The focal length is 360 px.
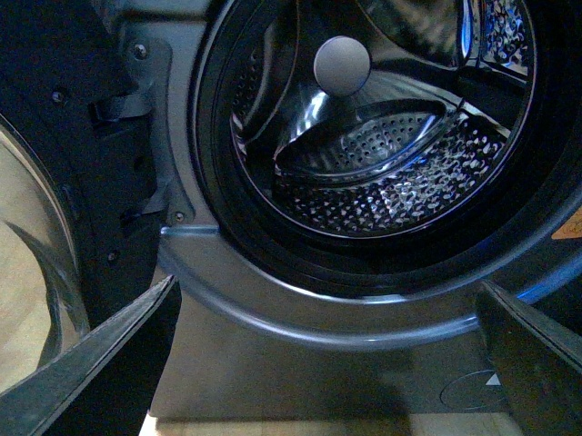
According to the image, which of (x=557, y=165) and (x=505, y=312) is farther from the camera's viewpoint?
(x=557, y=165)

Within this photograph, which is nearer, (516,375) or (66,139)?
(516,375)

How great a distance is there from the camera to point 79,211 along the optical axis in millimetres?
242

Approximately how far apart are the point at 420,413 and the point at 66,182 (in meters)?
0.616

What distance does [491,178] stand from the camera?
440 millimetres

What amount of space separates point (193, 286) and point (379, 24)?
1.971 feet

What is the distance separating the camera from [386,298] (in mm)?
448

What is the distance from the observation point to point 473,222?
1.460 feet

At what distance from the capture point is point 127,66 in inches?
10.79

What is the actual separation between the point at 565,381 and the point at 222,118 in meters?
0.286

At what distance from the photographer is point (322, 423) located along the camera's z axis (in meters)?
0.604

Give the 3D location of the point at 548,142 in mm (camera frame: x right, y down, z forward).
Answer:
(257, -81, 358)

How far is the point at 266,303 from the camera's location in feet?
1.435

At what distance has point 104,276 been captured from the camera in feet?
0.921

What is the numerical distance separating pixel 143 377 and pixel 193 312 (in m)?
0.369

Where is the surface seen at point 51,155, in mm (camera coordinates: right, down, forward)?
(-142, -40, 214)

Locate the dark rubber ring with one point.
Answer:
[238, 225]

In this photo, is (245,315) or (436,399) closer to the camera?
(245,315)
